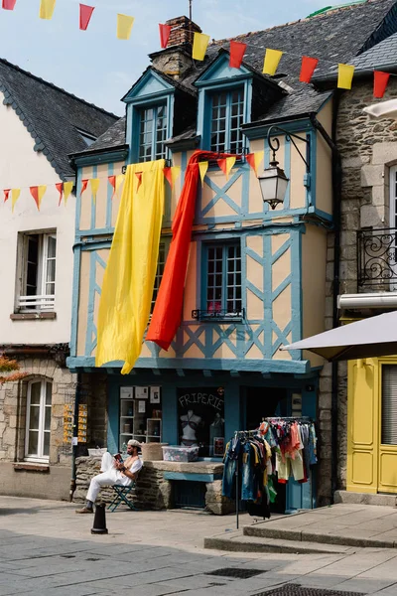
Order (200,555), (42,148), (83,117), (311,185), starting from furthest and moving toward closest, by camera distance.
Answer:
(83,117)
(42,148)
(311,185)
(200,555)

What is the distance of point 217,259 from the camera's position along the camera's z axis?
492 inches

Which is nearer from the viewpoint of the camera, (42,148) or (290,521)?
(290,521)

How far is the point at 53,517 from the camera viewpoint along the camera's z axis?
460 inches

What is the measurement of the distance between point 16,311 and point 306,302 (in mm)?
5747

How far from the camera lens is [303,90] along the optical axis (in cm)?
1298

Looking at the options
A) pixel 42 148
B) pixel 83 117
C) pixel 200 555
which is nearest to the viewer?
pixel 200 555

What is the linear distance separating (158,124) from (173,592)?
28.3ft

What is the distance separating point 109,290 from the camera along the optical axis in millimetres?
12969

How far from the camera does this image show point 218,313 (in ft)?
40.3

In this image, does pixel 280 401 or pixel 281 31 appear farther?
pixel 281 31

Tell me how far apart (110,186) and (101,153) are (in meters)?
0.60

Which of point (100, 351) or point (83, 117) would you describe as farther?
point (83, 117)

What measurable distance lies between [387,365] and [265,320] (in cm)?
183

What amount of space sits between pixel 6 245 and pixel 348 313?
6.73 meters

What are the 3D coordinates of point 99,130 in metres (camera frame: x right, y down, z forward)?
(-2.20, -3.73, 18.14)

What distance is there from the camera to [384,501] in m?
11.1

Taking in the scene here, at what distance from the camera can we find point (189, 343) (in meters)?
12.3

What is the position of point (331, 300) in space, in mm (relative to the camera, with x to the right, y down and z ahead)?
(1972, 37, 12000)

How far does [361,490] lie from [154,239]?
4840 mm

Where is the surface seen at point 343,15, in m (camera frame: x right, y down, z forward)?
(2.69, -5.23, 15.05)

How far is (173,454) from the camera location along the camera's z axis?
492 inches

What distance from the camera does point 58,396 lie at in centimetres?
1402
